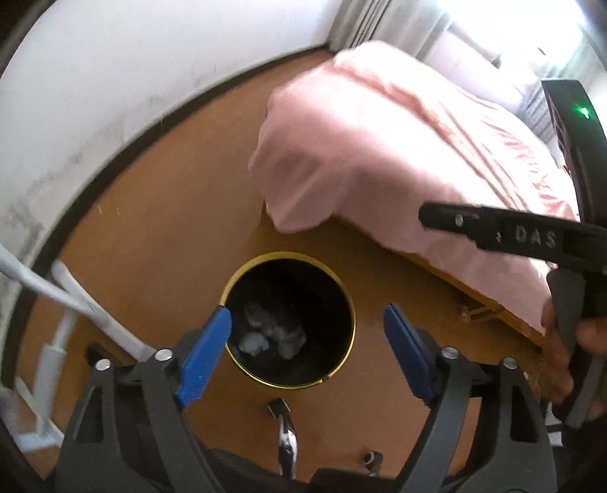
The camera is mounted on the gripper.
[request] What distance is there between the point at (272, 235) and the point at (484, 346)? (in m)
[reply] 1.058 meters
[request] What's the z-distance of the point at (233, 402) from the camera? (in m)
[reply] 0.484 meters
[request] Compare the depth of the point at (264, 275) and the point at (272, 235); which is closer to the camera?
[reply] the point at (264, 275)
[request] Judging by depth only, is the point at (315, 353) nearer to the viewer than the point at (472, 326)?
[reply] yes
[request] Give the 3D distance separating the point at (315, 353) and the point at (264, 275). (in m)
[reply] 0.215 meters
[request] Give the depth of the point at (484, 346) relative to the camera. (in m)
[reply] 0.769 meters
[request] From the point at (233, 402), how far is the point at (472, 326)? (in m)
[reply] 0.977 meters
